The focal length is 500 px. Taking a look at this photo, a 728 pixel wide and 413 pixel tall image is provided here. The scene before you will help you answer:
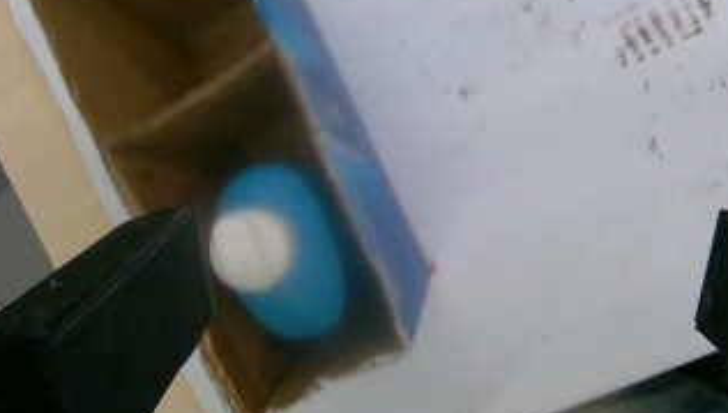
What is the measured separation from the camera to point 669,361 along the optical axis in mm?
361

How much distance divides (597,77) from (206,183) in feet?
0.922

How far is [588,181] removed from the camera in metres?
0.359

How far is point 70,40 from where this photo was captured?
0.841 feet

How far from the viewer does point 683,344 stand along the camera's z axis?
35.8 centimetres

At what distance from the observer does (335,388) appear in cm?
40.9

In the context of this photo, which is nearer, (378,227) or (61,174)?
(378,227)

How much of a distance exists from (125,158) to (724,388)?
0.605 metres

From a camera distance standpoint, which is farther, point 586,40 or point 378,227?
point 586,40

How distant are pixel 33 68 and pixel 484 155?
1.235 feet

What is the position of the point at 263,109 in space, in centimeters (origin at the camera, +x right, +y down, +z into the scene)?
(-6.4, -6.2, 32.8)

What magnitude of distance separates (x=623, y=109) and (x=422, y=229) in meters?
0.172

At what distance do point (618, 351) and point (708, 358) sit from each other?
0.798 feet

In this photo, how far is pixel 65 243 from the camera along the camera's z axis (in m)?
0.455

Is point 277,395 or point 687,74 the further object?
point 687,74

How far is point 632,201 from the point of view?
35.5cm

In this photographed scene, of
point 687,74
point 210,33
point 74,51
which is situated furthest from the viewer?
point 210,33

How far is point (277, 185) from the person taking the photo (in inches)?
8.75

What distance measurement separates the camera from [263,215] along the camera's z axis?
7.94 inches

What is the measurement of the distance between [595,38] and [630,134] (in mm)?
75

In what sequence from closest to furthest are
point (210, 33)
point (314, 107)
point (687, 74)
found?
point (314, 107) < point (687, 74) < point (210, 33)

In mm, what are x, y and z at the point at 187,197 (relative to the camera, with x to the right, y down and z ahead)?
(-99, -5, 290)

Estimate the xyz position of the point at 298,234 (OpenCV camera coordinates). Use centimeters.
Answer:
(-2.7, 1.1, 20.9)
